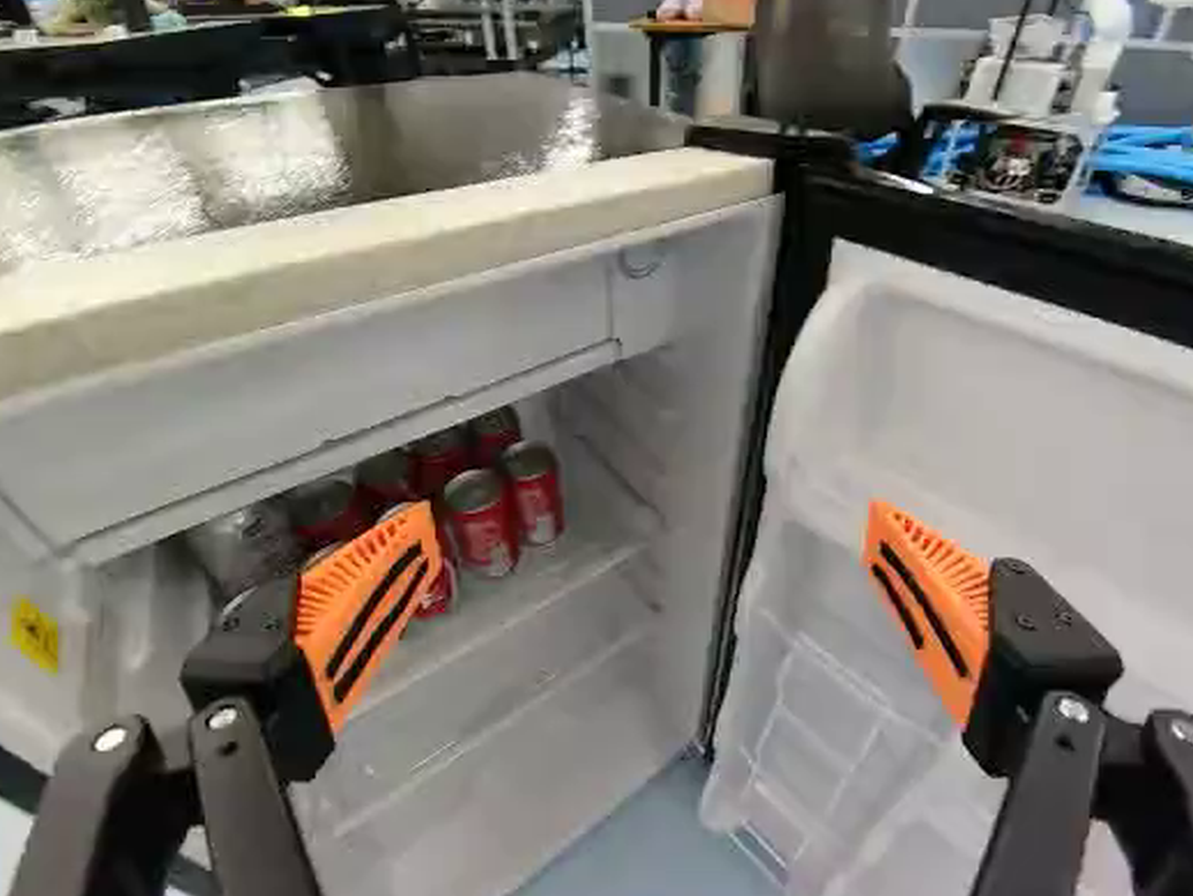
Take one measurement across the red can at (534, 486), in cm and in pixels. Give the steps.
Real size ≈ 11.1 cm
Opposite edges: (523, 442), (549, 545)
Size in the image = sqrt((549 - 523)^2 + (545 - 442)^2) = 106 px
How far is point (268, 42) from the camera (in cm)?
158.9
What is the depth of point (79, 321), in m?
0.16
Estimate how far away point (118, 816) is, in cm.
8.8
